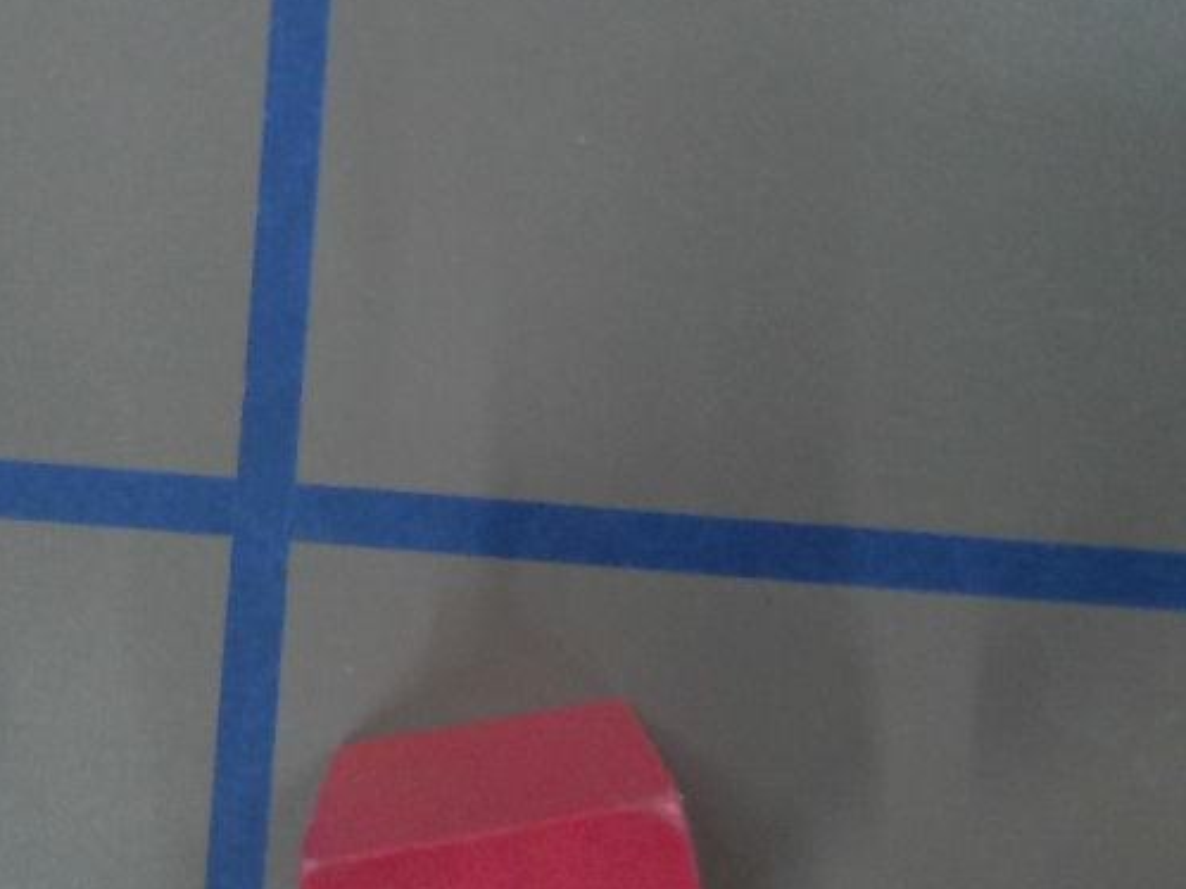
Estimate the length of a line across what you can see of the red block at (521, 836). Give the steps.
Actual size ~ 4.9 cm
Edges: (307, 836), (688, 836)
Apparent size = 688 - 307 = 381 px
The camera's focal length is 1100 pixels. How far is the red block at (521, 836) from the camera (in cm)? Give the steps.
Depth = focal length * actual size / apparent size = 1100 * 4.9 / 381 = 14.1 cm
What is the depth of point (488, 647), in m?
0.187
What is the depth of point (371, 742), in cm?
18.6
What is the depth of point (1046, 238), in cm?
18.3
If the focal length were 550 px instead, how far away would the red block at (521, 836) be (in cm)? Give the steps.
Depth = focal length * actual size / apparent size = 550 * 4.9 / 381 = 7.1 cm
